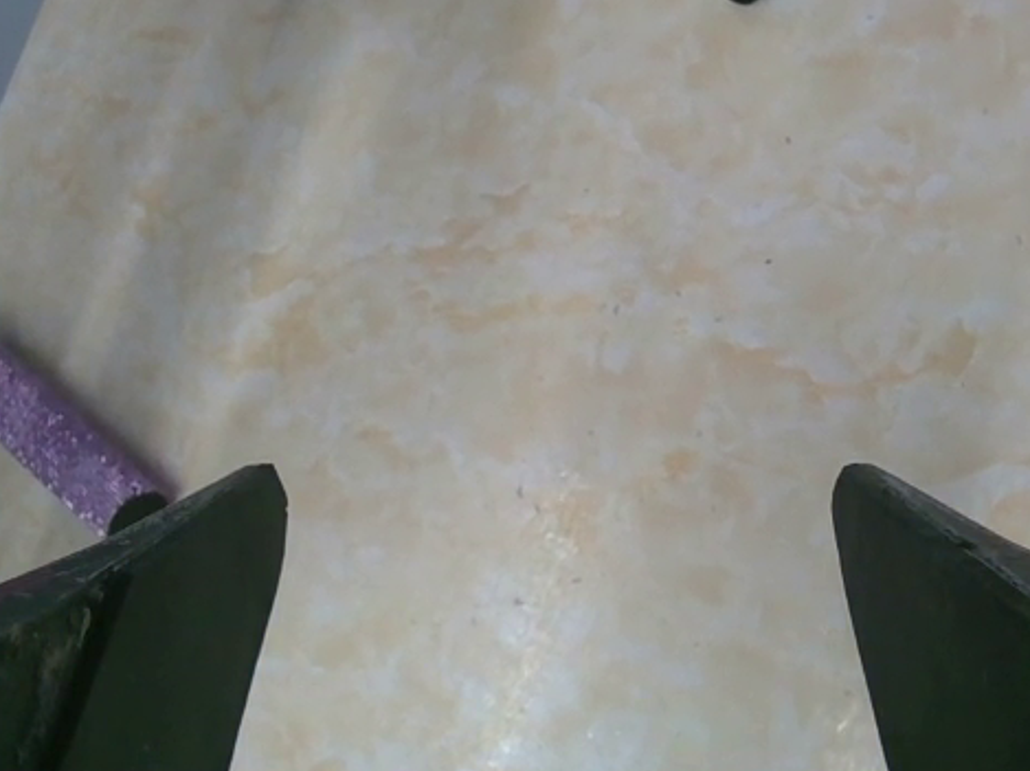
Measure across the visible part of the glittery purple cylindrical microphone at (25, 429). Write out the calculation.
Physical span ≈ 4.0 cm
Edge pixels: (7, 450), (58, 392)
Span in pixels = sqrt((58 - 7)^2 + (450 - 392)^2) = 77 px
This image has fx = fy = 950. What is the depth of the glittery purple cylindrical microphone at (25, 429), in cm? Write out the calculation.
Distance from the camera = focal length * physical span / span in pixels = 950 * 4.0 / 77 = 49.4 cm
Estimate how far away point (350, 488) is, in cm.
45.1
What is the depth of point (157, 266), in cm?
55.4
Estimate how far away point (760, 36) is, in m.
0.414
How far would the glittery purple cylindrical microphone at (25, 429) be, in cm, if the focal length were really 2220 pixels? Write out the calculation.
Distance from the camera = focal length * physical span / span in pixels = 2220 * 4.0 / 77 = 115.3 cm
